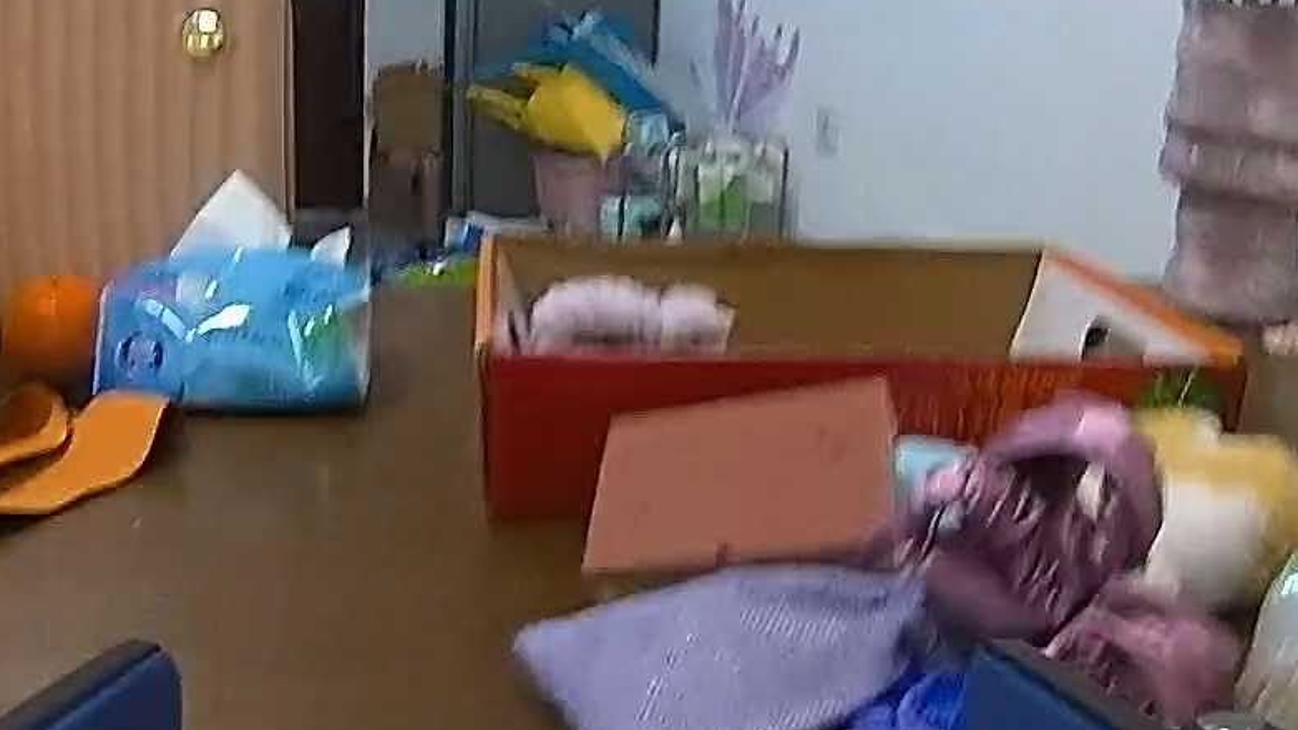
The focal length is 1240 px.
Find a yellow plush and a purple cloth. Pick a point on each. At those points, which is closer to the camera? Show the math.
Yellow plush: pixel (1230, 495), depth ≈ 39.0 cm
Purple cloth: pixel (678, 689), depth ≈ 31.9 cm
Comparison: 31.9 < 39.0
Answer: purple cloth
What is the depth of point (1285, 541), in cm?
38.6
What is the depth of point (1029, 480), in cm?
31.6
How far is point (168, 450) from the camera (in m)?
0.53
